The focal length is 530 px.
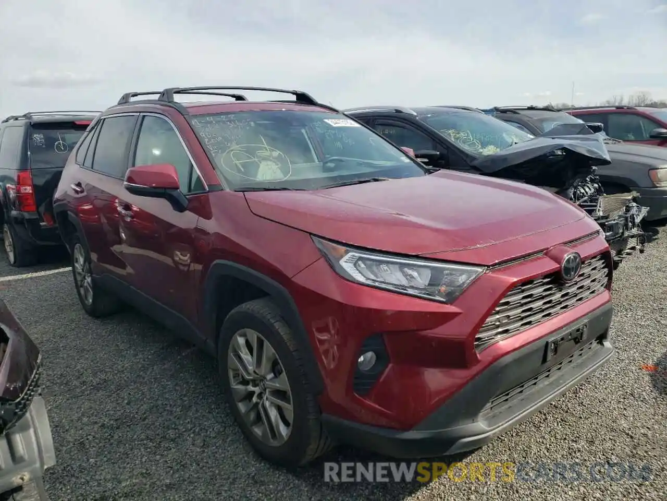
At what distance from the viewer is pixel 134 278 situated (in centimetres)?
361

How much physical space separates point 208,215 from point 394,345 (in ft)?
4.20

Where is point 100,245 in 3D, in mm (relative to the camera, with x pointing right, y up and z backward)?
(-1783, 42, -4027)

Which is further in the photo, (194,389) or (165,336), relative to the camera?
(165,336)

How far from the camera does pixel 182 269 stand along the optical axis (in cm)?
297

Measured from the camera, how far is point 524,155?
452cm

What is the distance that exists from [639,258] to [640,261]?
17 cm

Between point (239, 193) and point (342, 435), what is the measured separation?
4.16 ft

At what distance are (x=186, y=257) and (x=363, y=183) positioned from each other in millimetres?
1059

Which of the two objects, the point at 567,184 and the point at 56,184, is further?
the point at 56,184

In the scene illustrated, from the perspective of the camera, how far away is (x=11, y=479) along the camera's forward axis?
1.62 m

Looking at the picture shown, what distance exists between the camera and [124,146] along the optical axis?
385 cm

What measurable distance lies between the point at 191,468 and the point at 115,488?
344mm

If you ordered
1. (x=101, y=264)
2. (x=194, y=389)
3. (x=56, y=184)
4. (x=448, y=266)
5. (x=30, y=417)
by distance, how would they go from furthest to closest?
(x=56, y=184) > (x=101, y=264) > (x=194, y=389) > (x=448, y=266) > (x=30, y=417)

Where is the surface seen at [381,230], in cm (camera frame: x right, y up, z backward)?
(20, 8, -214)

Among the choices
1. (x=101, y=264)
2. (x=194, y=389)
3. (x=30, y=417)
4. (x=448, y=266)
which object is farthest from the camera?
(x=101, y=264)

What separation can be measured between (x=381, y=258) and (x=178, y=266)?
144 cm

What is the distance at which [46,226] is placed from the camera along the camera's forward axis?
618cm

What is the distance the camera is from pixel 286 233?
2283 mm

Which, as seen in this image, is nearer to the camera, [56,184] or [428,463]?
[428,463]

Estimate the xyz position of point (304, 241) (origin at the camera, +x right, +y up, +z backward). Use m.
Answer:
(-0.12, 0.04, -2.20)

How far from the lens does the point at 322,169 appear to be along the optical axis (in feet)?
10.4

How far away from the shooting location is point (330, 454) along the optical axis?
260 centimetres
